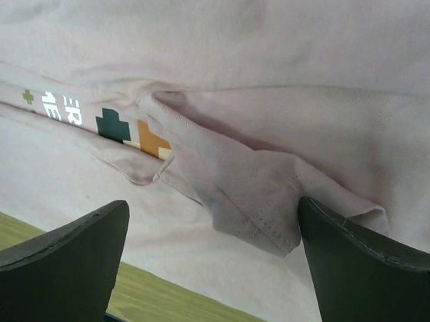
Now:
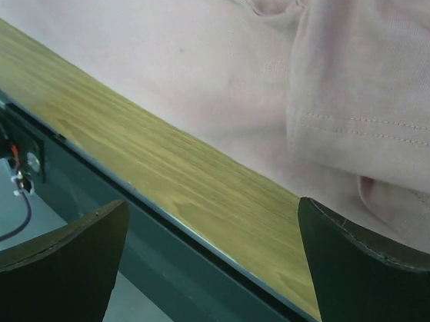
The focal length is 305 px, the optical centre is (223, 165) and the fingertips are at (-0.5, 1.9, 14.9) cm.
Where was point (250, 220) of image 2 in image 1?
[181, 313]
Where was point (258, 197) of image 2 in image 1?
[180, 296]
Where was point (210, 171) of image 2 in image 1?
[138, 280]
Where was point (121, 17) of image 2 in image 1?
[31, 174]
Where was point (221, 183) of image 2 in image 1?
[149, 288]
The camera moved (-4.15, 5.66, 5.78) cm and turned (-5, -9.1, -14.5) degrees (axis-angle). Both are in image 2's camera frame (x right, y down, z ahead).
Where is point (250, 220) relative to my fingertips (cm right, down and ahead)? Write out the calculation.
Same point in image 1: (181, 313)
Lens distortion: small
Without the rotation = (181, 313) rotated by (5, 9.1, 14.5) degrees = (199, 271)
Disparity in x = 199 − 250 = -51 px
Pixels from centre = 199 − 223 = -24 px
Depth = (focal length × move right − pixels from centre × move ahead) ÷ disparity = (305 × (-4.15) − (-24) × 5.78) ÷ (-51) = (-1265.75 − (-138.72)) ÷ (-51) = -1127.03 ÷ (-51) = 22.1 cm
Right of the camera = (x − centre x) × depth ÷ focal length = (250 − 223) × 22.1 ÷ 305 = 2.0 cm
Down from the camera = (y − centre y) × depth ÷ focal length = (220 − 165) × 22.1 ÷ 305 = 4.0 cm
Offset = (right, down, depth) − fingertips = (2.0, 4.0, 22.1) − (-0.5, 1.9, 14.9) = (2.5, 2.1, 7.2) cm
Would the fingertips close on that exact spot? no
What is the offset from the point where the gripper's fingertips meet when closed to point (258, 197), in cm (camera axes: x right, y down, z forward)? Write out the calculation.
Same point in image 1: (180, 296)
Lens distortion: small
Without the rotation = (180, 296) rotated by (5, 9.1, 14.5) degrees = (202, 256)
Disparity in y = 256 − 197 = 59 px
Pixels from centre = 256 − 165 = 91 px
Depth = (focal length × move down − pixels from centre × move ahead) ÷ disparity = (305 × 5.66 − 91 × 5.78) ÷ 59 = (1726.3 − 525.98) ÷ 59 = 1200.32 ÷ 59 = 20.3 cm
Right of the camera = (x − centre x) × depth ÷ focal length = (258 − 223) × 20.3 ÷ 305 = 2.3 cm
Down from the camera = (y − centre y) × depth ÷ focal length = (197 − 165) × 20.3 ÷ 305 = 2.1 cm
Offset = (right, down, depth) − fingertips = (2.3, 2.1, 20.3) − (-0.5, 1.9, 14.9) = (2.8, 0.2, 5.4) cm
Would the fingertips close on that exact spot? no
